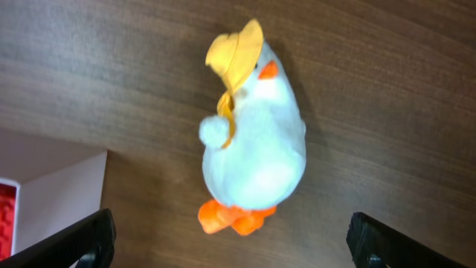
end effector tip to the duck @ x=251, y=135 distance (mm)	71
